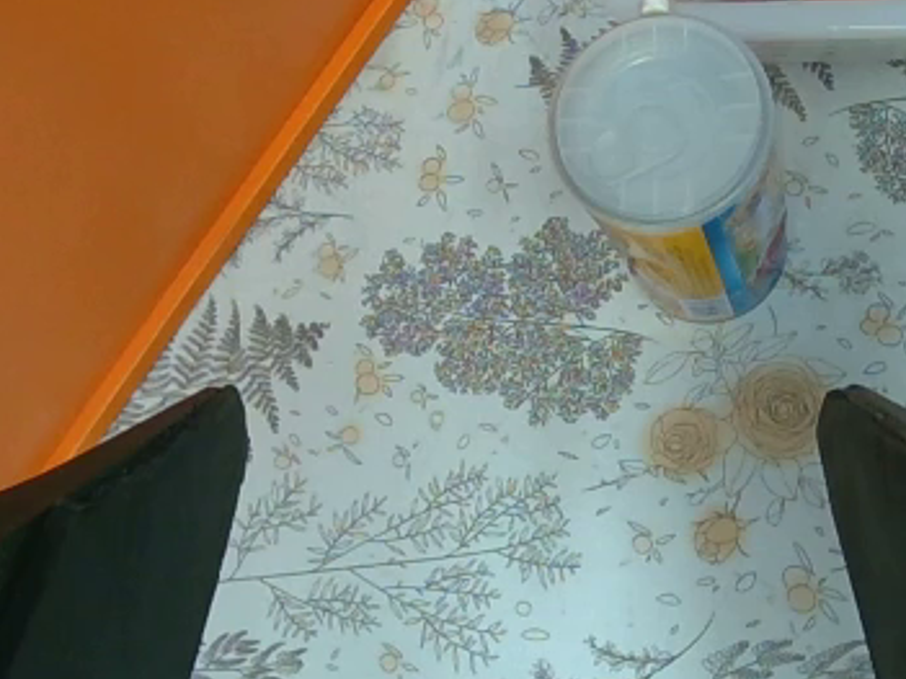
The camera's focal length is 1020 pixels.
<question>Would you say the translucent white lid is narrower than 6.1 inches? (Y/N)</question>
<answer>Y</answer>
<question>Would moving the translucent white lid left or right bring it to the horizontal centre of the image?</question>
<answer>left</answer>
